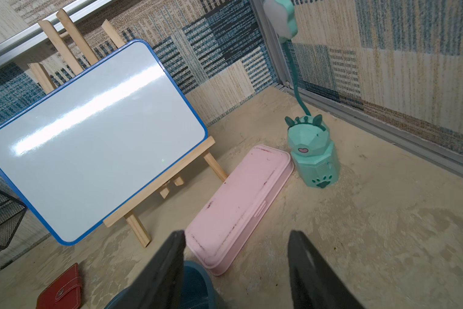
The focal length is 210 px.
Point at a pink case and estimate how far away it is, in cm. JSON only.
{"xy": [218, 232], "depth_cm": 29.6}
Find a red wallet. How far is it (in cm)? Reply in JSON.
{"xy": [60, 298], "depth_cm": 35.6}
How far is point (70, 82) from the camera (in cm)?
34.1
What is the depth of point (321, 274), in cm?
6.8
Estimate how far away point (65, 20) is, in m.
0.34
